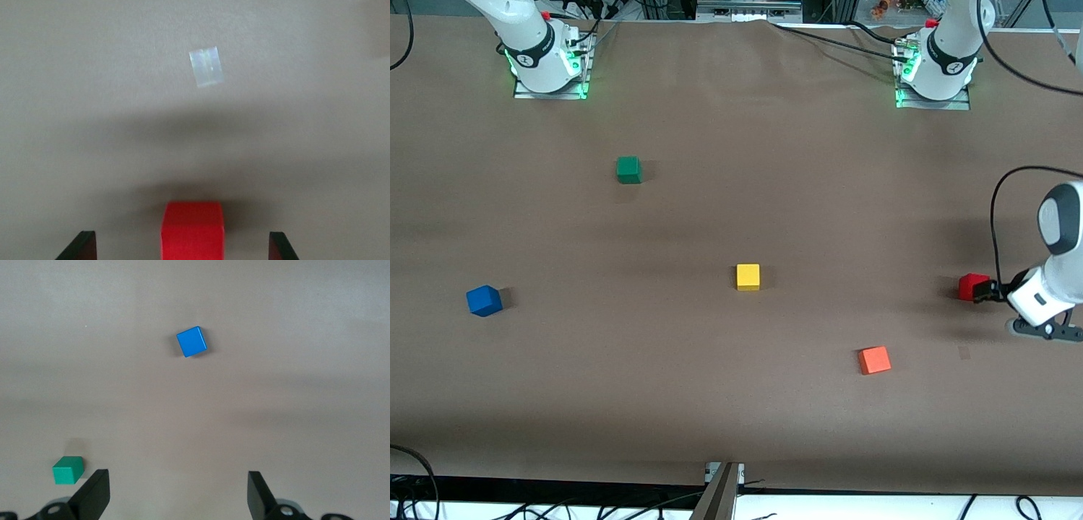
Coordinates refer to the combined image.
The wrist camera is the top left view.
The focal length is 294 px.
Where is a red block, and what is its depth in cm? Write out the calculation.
Pixel: (193, 252)
Opposite edges: (160, 243), (224, 243)
Size in pixels = 224 - 160 = 64 px
Physical size ≈ 4.8 cm
Distance = focal length * physical size / size in pixels = 294 * 4.8 / 64 = 22.1 cm
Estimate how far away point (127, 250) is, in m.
0.273
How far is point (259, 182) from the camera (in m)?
0.266
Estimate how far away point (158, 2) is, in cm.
24.1
